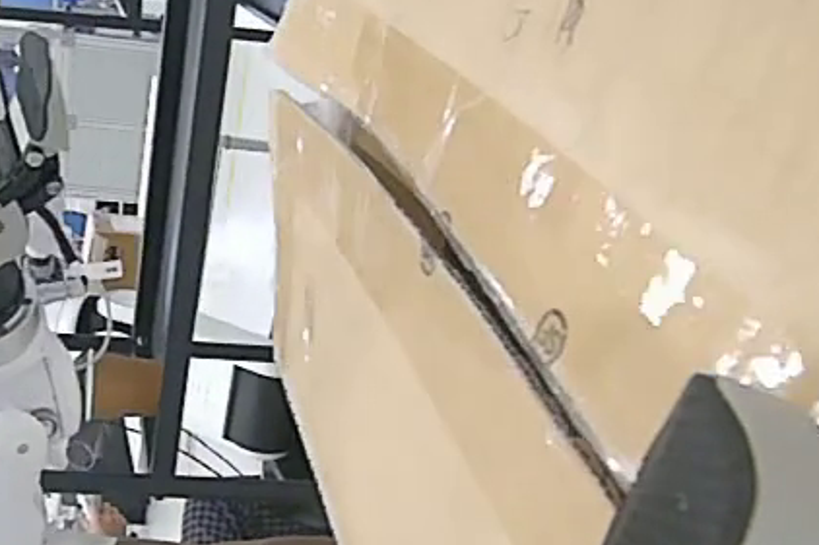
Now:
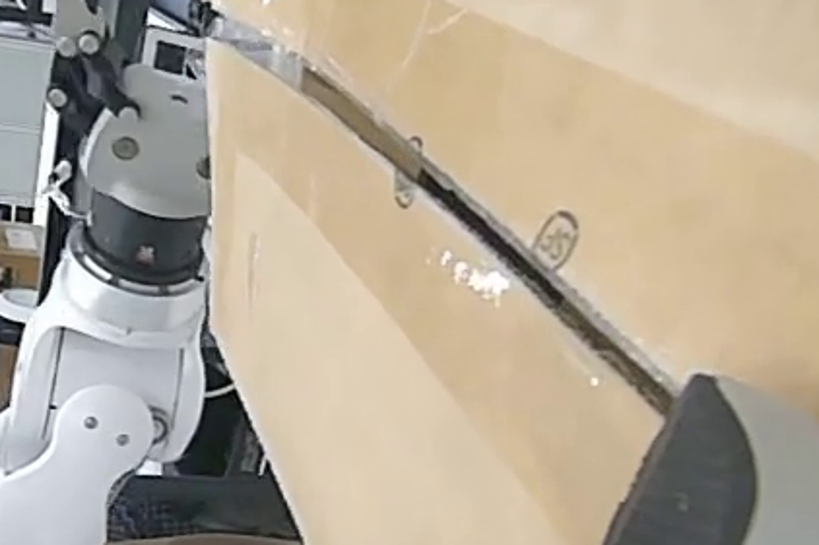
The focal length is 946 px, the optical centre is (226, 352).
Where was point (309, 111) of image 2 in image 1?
[356, 170]
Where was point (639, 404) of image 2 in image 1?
[605, 485]
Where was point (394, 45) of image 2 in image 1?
[421, 109]
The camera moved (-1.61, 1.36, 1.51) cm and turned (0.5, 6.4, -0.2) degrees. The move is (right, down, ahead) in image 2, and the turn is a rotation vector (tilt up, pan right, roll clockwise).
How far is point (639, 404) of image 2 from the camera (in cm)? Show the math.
In image 1: (605, 485)
Lens distortion: small
Corrected for the turn = (605, 485) rotated by (-0.5, -6.4, 0.2) degrees = (487, 489)
Shift in x = 487 - 639 = -152 px
Pixels from centre = 487 - 226 = 261 px
Depth = (focal length * move right - pixels from centre * move ahead) / shift = (946 * (-1.61) - 261 * 1.51) / (-152) = (-1523.06 - 394.11) / (-152) = -1917.17 / (-152) = 12.6 cm
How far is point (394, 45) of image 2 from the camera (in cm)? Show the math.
In image 1: (421, 109)
Lens distortion: small
Corrected for the turn = (421, 109) rotated by (-0.5, -6.4, 0.2) degrees = (313, 122)
Shift in x = 313 - 394 = -81 px
Pixels from centre = 313 - 226 = 87 px
Depth = (focal length * move right - pixels from centre * move ahead) / shift = (946 * (-1.61) - 87 * 1.51) / (-81) = (-1523.06 - 131.37) / (-81) = -1654.43 / (-81) = 20.4 cm
